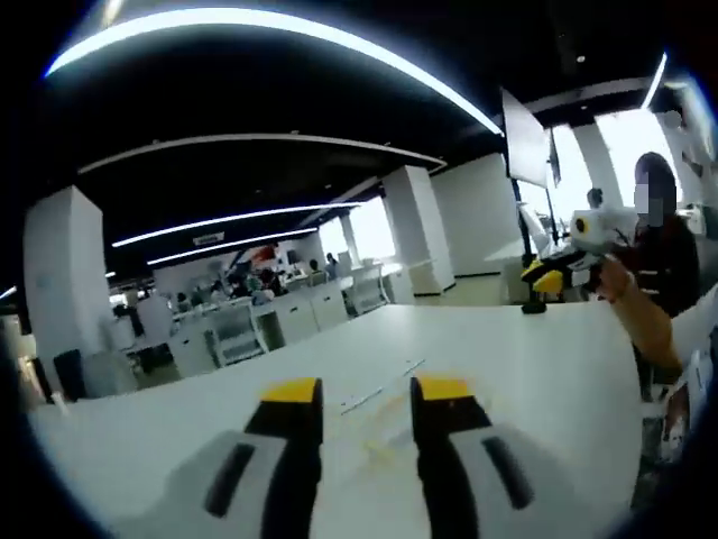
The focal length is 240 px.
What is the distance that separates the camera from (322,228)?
5.691 metres

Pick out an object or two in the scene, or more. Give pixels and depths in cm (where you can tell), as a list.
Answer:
- clear storage box [379,440]
- long white strip [366,399]: 48.1 cm
- white table [505,371]: 42.4 cm

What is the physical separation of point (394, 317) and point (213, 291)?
546.3 cm

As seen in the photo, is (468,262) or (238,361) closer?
(238,361)

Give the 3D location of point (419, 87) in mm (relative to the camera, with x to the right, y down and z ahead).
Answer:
(692, -2287, 2268)

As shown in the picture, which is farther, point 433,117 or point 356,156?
point 356,156

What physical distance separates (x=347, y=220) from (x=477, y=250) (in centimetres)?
328.1

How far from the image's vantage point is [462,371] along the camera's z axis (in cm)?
49.0

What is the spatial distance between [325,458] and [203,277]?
6107 millimetres

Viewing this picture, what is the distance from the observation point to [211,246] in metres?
5.208

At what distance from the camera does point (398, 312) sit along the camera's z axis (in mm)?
1152

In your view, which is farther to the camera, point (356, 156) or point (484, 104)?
point (356, 156)

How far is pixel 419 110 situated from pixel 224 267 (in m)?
5.556

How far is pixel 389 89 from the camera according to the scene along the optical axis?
7.378ft

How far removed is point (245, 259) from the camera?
17.503 feet

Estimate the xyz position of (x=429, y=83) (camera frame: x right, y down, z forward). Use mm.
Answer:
(688, -1958, 1862)

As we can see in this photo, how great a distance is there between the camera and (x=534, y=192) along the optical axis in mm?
3480

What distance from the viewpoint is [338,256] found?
5.546 metres
